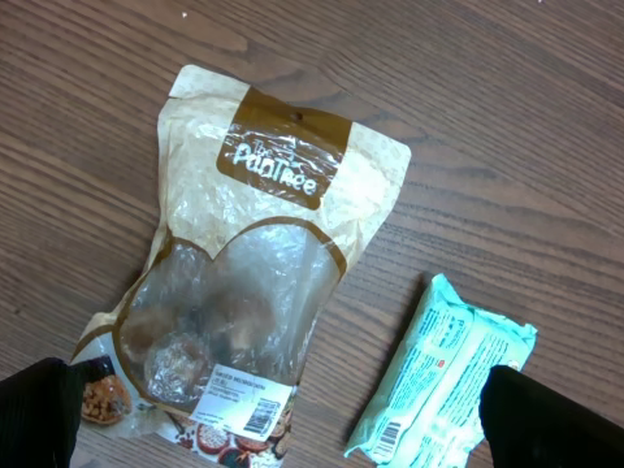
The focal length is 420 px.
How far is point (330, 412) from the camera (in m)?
0.278
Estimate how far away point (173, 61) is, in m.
0.267
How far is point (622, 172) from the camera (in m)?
0.291
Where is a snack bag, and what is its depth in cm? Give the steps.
Location: (282, 176)
Opposite edges: (175, 442), (295, 108)
Span in the image = √((295 - 175)² + (442 - 108)²) = 355 px
Actual span ≈ 20.8 cm
Distance from the camera = focal length · actual span / span in the image = 420 · 20.8 / 355 = 24.6 cm
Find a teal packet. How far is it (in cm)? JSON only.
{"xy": [419, 430], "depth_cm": 26.3}
